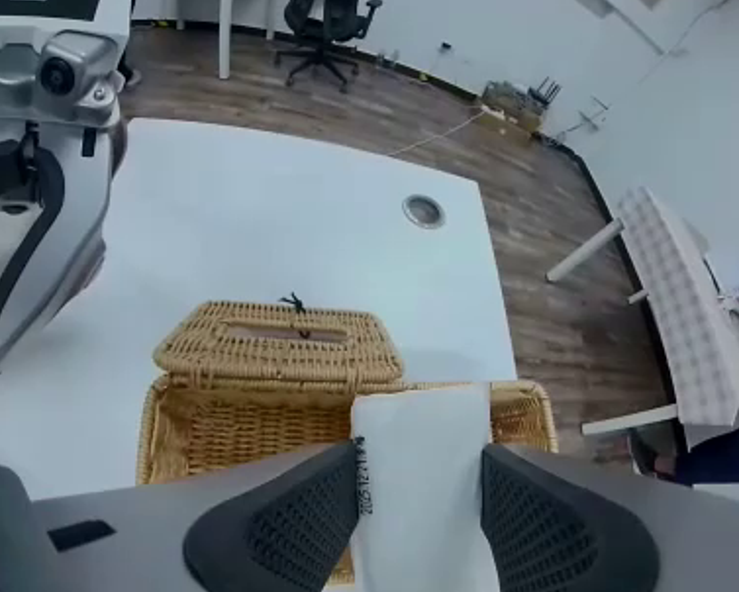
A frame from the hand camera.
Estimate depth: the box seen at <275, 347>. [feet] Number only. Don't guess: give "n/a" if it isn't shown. 0.7
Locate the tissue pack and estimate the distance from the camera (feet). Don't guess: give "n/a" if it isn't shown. <418, 481>, 0.3 ft
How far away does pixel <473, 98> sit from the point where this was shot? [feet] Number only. 7.8
